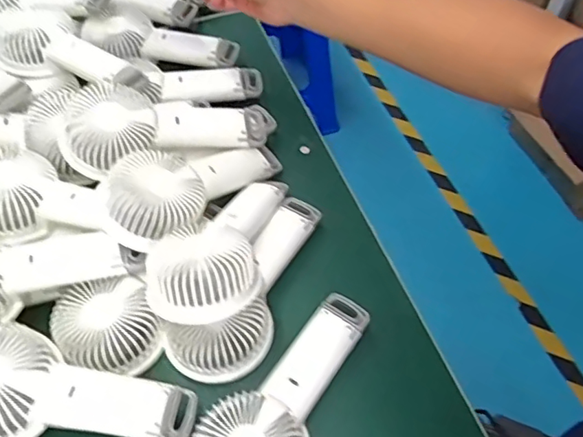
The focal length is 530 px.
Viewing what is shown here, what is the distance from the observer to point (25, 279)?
0.423 metres

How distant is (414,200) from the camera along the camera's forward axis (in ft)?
4.438

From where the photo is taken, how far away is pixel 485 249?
1.288m

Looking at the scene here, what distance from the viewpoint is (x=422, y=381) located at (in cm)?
43.8

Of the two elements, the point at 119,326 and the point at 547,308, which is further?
the point at 547,308

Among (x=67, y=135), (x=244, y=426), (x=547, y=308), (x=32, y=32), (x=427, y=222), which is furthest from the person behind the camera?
(x=427, y=222)

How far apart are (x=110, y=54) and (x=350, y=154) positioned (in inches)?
35.76

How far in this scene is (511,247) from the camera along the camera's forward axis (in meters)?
1.235

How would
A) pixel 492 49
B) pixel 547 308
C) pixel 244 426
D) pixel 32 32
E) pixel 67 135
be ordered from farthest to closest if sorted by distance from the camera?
pixel 547 308, pixel 32 32, pixel 67 135, pixel 492 49, pixel 244 426

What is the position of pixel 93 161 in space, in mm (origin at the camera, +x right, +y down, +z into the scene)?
(-173, -51, 477)

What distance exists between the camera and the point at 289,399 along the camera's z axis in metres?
0.396

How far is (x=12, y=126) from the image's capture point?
52.9 centimetres

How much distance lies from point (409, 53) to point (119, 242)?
0.977ft

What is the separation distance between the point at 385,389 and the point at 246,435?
0.128 meters

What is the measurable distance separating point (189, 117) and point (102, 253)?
15.4 centimetres

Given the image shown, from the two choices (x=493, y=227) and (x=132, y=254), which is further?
(x=493, y=227)

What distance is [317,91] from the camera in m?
1.404

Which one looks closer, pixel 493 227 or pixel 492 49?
pixel 492 49

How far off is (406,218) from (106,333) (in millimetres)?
999

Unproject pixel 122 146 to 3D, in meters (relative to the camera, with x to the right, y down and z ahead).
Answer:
(-0.146, -0.062, 0.467)

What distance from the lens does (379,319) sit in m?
0.462

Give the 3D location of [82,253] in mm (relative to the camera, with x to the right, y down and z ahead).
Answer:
(-169, 28, 440)

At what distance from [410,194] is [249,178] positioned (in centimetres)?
91.3
